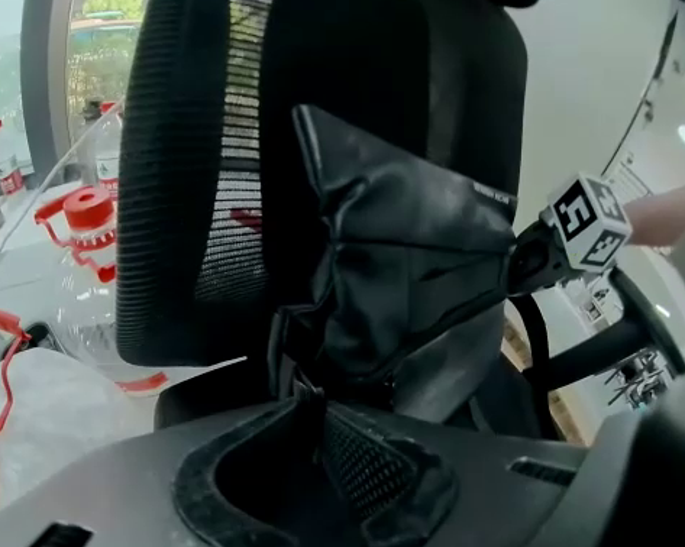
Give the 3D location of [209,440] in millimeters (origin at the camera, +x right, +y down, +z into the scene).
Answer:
(-43, 57, 52)

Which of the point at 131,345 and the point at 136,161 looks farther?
the point at 131,345

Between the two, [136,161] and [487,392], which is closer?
[136,161]

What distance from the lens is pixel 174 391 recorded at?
127 mm

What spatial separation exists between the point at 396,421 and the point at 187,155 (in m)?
0.15

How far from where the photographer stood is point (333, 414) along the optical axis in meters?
0.09

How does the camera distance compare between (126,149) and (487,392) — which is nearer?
(126,149)

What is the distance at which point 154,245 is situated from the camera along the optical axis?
0.276ft

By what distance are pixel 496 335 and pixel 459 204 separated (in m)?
0.19

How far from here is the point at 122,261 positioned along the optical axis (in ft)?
0.26

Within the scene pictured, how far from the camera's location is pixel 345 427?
80 millimetres

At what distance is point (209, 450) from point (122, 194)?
11.7cm

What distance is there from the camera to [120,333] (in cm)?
8.6

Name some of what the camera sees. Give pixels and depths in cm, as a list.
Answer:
- chair [184, 162]: 8.1 cm

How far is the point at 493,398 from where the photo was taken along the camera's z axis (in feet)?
0.81

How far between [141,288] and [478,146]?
1.018ft

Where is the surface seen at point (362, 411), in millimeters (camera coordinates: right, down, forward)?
(11, 60, 86)

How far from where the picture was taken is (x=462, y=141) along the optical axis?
0.19 meters
